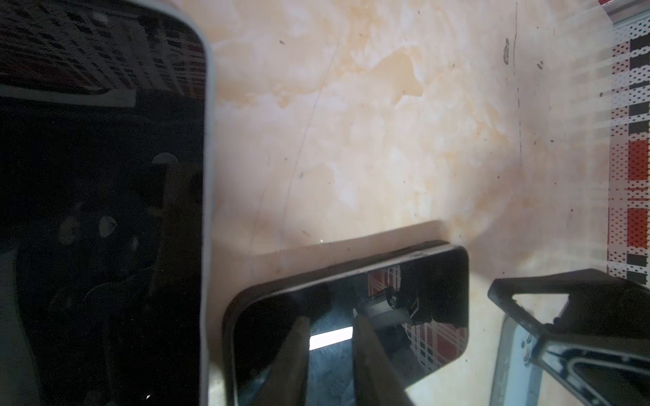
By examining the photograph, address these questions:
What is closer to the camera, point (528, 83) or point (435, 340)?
point (435, 340)

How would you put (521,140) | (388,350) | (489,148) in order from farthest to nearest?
(521,140) > (489,148) > (388,350)

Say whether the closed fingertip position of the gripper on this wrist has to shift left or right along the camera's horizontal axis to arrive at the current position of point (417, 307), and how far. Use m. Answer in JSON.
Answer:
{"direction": "right", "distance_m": 0.052}

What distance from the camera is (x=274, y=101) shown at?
0.103 m

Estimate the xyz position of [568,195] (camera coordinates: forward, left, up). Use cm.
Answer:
(29.5, -30.9, 0.7)

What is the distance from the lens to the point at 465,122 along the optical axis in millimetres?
178

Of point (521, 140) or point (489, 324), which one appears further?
point (521, 140)

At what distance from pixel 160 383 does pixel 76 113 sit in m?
0.082

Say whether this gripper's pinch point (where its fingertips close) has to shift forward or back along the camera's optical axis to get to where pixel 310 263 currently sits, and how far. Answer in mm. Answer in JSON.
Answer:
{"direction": "forward", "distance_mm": 20}

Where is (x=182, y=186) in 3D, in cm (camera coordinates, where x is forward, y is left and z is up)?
(7.6, 4.9, 0.4)

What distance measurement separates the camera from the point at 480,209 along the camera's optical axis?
0.625 ft

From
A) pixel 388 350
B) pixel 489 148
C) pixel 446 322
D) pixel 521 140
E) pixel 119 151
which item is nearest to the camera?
pixel 119 151

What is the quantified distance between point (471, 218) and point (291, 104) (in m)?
0.162

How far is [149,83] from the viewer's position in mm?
72

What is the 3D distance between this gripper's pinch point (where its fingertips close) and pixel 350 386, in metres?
0.043

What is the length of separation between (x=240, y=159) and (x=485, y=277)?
214mm

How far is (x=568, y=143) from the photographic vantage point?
11.55 inches

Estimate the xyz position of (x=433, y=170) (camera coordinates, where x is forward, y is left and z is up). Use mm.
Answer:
(159, -72, 20)

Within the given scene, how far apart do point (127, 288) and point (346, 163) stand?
0.099m

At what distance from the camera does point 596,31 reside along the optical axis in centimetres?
34.3

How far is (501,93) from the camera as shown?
204 mm

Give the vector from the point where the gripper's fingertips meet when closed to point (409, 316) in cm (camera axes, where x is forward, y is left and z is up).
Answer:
(3.6, -4.6, -1.1)

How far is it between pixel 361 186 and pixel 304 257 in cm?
4.8

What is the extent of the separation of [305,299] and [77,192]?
0.083m

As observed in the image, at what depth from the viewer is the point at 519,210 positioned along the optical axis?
0.745 feet

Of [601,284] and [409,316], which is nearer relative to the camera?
[409,316]

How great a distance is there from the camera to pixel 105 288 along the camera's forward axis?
6.7cm
